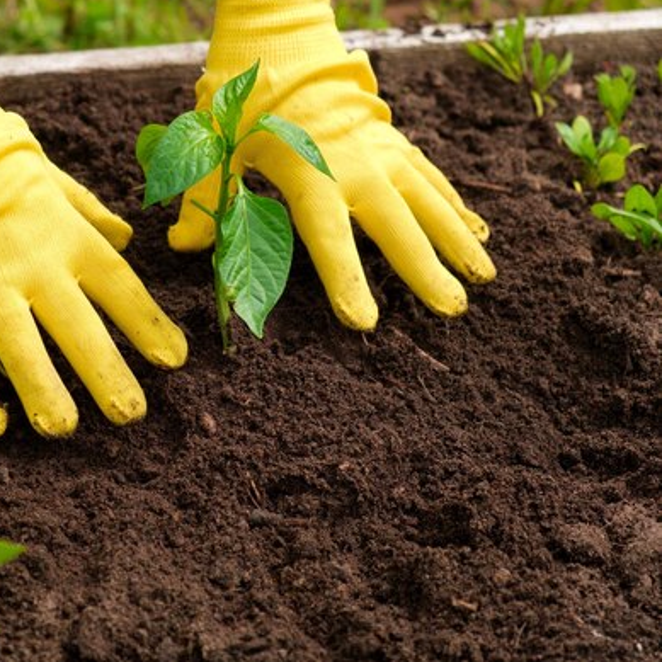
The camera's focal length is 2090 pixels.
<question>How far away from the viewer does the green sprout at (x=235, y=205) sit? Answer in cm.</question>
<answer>105.2 centimetres</answer>
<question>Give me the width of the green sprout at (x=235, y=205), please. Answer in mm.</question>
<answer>91 millimetres</answer>
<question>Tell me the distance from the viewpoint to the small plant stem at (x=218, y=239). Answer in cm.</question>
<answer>106.2 centimetres</answer>
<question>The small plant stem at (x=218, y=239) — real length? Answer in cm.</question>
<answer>10.6 centimetres</answer>
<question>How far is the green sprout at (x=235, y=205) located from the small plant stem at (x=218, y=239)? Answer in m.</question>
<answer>0.021 metres</answer>
